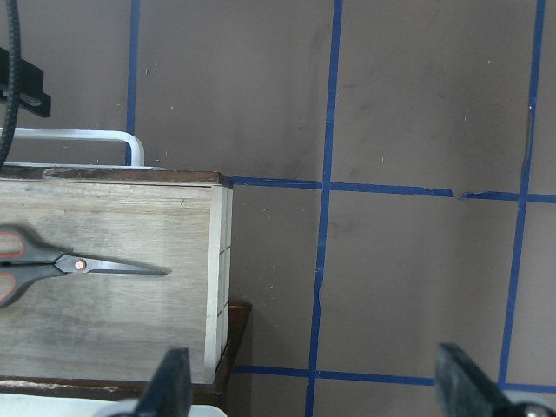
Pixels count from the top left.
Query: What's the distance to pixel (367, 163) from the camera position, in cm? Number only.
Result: 48.5
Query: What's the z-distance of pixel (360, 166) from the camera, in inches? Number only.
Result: 19.1
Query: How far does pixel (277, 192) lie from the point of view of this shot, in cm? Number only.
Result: 49.1
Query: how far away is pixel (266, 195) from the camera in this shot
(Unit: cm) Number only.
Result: 49.2
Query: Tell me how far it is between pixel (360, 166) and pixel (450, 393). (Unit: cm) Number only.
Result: 37.3
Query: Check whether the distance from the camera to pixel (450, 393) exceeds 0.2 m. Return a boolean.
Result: false
